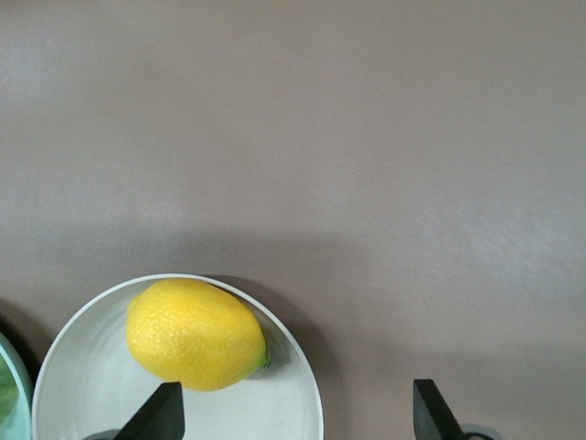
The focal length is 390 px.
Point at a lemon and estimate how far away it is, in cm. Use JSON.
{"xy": [194, 335], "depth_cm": 22.2}
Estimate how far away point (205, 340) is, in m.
0.223
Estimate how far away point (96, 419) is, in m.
0.280
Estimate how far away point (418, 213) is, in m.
0.273
